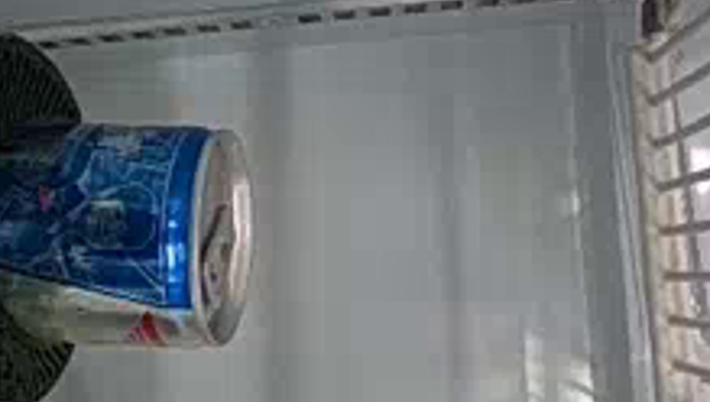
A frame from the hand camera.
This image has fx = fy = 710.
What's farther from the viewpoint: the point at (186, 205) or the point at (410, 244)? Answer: the point at (410, 244)
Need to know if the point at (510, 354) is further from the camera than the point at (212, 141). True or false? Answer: true
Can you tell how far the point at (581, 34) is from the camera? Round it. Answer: 0.31 metres
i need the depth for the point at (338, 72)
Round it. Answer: 0.31 metres
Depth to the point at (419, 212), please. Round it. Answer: 0.31 metres
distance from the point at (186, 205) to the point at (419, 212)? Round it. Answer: 0.17 metres
